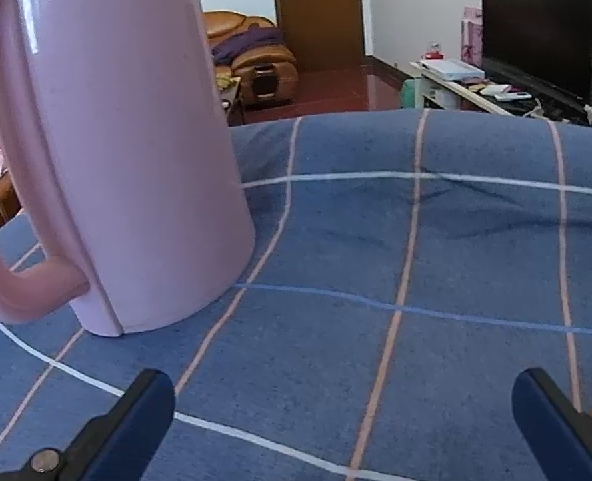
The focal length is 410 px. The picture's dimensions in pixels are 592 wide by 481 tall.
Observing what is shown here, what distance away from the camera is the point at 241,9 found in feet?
11.516

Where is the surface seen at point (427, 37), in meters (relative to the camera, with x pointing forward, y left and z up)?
(2.595, -0.916, 1.490)

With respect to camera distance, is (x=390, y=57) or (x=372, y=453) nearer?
(x=372, y=453)

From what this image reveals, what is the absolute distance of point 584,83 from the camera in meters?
1.118

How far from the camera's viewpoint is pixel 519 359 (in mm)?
162

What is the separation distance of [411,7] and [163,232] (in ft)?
10.619

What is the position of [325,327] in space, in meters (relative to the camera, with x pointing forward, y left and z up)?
(0.198, -0.014, -0.043)

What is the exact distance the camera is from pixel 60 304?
0.176 meters

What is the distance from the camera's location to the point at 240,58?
2909 mm

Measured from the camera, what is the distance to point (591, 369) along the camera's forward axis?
0.148 metres

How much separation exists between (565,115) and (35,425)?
159.3 centimetres

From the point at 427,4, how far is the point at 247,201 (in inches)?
112.65

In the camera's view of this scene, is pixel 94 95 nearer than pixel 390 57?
Yes

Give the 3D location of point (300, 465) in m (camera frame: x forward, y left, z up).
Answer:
(0.140, 0.000, -0.086)

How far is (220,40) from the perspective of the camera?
125.37 inches

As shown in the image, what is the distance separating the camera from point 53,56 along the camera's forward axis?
135 millimetres

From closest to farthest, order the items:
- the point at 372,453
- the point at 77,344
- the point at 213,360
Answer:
the point at 372,453, the point at 213,360, the point at 77,344

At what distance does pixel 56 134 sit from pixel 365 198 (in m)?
0.182

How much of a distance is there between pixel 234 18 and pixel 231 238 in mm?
3667

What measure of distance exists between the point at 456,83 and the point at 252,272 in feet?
5.935

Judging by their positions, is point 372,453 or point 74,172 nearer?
point 372,453

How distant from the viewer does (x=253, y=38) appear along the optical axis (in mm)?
3089

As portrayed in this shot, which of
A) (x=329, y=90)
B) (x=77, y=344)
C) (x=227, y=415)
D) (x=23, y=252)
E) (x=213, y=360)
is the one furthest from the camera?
(x=329, y=90)
